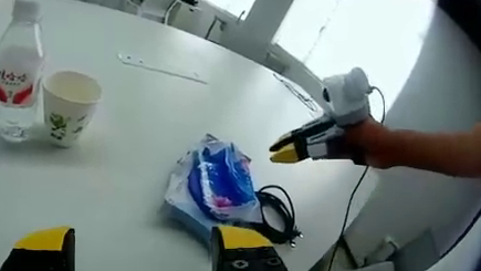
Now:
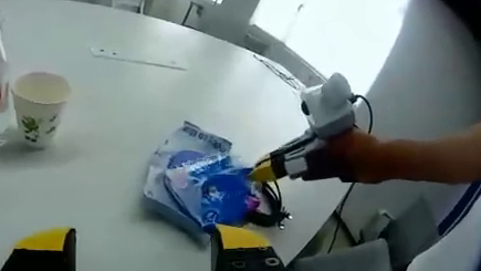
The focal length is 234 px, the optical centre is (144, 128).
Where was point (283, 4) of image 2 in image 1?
[305, 25]
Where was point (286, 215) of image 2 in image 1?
[298, 233]
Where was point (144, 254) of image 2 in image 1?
[159, 260]
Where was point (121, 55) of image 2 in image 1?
[146, 64]
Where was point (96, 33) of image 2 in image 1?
[123, 40]
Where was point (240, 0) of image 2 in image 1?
[263, 18]
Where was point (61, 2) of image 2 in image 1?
[89, 6]
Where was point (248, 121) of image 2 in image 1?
[266, 138]
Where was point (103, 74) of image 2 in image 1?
[129, 81]
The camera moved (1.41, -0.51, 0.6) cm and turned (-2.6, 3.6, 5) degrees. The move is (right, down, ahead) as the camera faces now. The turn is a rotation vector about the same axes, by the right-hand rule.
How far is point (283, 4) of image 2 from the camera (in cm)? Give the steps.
Same point in image 1: (305, 25)
Lens distortion: too large to triangulate
Depth: about 224.1 cm
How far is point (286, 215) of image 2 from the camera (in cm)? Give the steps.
Same point in image 1: (298, 233)
Lens distortion: too large to triangulate
Depth: about 33.0 cm
